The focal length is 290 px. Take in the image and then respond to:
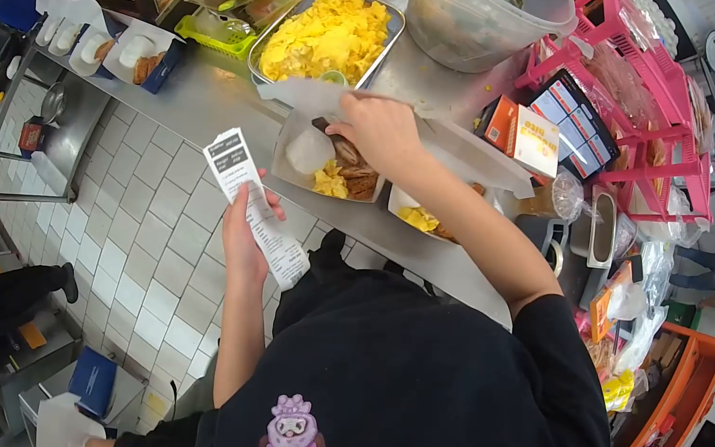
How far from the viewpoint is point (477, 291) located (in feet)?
1.833

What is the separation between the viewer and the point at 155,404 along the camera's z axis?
1112mm

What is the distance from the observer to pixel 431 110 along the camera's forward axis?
530 mm

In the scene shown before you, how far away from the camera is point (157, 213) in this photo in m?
1.197

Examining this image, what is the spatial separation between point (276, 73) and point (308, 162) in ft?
0.601

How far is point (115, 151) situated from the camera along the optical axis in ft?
3.607

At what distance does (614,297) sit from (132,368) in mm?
2081

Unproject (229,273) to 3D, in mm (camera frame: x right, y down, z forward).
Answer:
(-151, 59, 320)

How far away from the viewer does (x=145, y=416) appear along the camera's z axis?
1083 mm

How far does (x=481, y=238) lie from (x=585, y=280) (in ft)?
1.780

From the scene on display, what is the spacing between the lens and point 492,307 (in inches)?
21.61

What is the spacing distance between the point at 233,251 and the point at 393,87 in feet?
1.408

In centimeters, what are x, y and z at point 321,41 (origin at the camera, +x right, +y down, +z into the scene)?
(-6.0, -31.9, 43.9)

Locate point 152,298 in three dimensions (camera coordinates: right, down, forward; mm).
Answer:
(-1057, 390, 1203)

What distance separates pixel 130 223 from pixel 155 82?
41.27 inches

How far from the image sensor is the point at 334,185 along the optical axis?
475 millimetres

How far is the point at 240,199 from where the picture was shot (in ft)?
1.088

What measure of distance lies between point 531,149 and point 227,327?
0.554 metres
